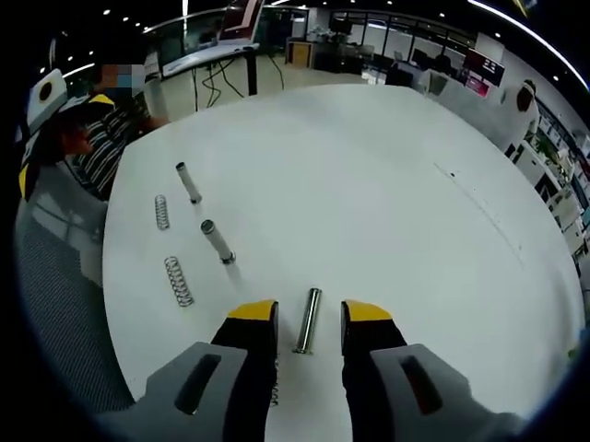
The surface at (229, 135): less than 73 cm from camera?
yes

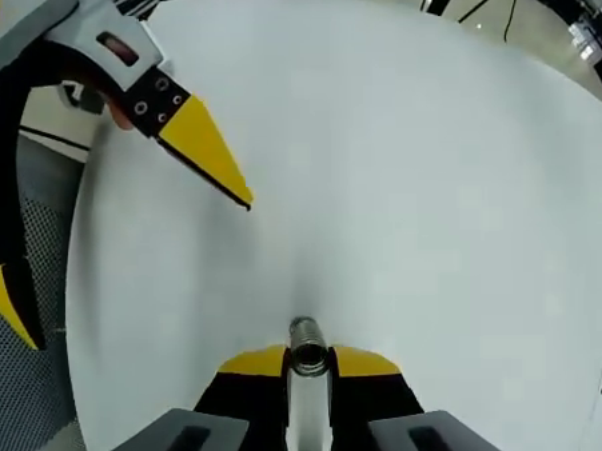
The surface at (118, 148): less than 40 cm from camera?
yes

